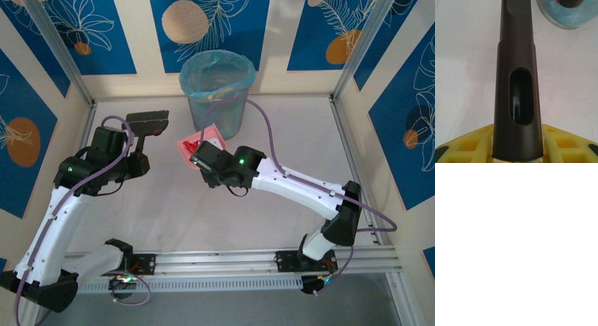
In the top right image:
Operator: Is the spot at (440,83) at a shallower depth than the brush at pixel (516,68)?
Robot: no
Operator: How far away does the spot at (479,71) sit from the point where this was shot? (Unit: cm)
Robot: 34.7 centimeters
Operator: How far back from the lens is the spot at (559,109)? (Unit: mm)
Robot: 399 millimeters
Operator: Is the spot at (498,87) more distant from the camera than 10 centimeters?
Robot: no
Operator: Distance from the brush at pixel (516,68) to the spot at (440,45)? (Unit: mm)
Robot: 329 millimeters
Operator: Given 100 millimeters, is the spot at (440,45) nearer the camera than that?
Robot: no
